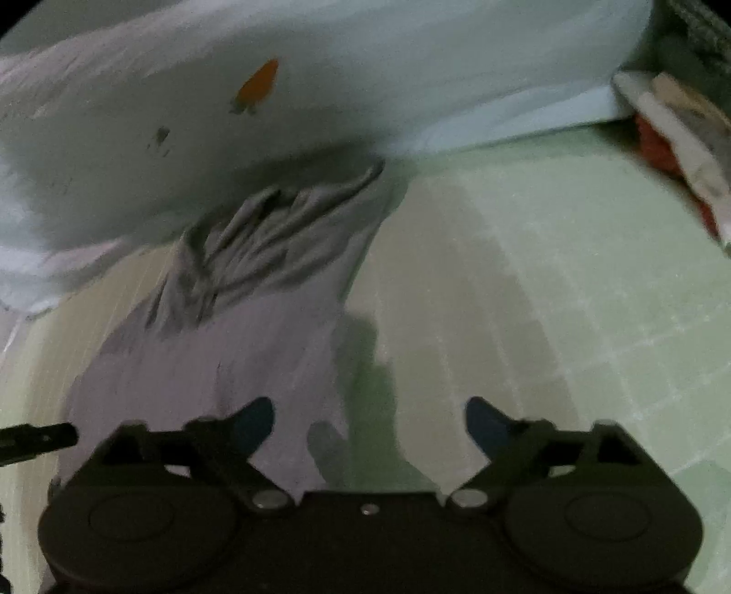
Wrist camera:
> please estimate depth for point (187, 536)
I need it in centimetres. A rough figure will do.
4 cm
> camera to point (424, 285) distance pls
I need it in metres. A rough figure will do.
0.26 m
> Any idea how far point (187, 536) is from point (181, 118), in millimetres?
357 mm
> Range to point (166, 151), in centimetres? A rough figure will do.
29 cm
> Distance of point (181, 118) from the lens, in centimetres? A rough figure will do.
26 cm
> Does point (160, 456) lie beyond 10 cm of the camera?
nope
